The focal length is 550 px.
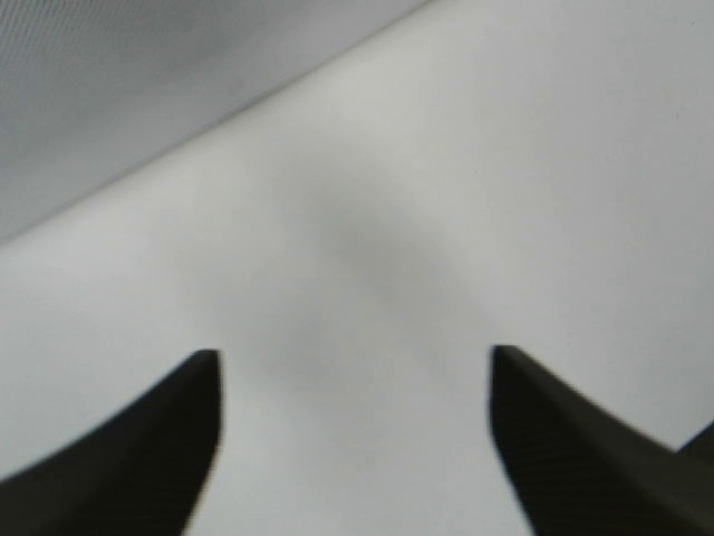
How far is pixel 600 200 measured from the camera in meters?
0.367

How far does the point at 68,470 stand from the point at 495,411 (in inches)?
3.10

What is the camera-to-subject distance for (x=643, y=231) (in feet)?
1.206

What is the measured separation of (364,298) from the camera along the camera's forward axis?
12.86 inches

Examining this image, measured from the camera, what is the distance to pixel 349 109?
0.345m

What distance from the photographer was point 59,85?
0.214 meters

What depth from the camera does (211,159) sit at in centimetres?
33.1

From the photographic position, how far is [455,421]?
336 millimetres

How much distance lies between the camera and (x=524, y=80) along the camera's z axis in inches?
14.65

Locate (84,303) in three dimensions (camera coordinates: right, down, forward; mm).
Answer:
(-153, 34, 314)

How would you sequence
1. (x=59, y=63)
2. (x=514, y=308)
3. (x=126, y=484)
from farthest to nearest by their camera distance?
1. (x=514, y=308)
2. (x=59, y=63)
3. (x=126, y=484)

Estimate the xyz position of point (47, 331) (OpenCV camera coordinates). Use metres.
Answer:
(-0.171, 0.049, 0.310)

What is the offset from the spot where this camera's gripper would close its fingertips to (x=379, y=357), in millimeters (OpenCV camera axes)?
(15, 35, 203)

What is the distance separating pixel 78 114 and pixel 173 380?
0.593 feet

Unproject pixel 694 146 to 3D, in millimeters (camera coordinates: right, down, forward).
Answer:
(231, -66, 379)

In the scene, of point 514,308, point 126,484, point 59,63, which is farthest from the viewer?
point 514,308

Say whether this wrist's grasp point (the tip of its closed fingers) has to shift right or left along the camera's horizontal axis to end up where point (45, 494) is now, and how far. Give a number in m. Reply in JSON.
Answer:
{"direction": "left", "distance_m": 0.038}

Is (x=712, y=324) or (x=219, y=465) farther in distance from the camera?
(x=712, y=324)

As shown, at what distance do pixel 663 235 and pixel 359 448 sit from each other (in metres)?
0.242

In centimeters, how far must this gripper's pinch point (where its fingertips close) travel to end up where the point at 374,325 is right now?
20.6

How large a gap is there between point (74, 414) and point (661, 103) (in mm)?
417

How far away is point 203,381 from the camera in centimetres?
10.4

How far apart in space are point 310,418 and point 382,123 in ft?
0.604

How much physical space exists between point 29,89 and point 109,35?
36 mm

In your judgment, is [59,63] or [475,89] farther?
[475,89]

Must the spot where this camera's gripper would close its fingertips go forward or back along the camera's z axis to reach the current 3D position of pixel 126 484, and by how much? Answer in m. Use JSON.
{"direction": "back", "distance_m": 0.049}

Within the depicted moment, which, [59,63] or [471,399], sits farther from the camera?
[471,399]
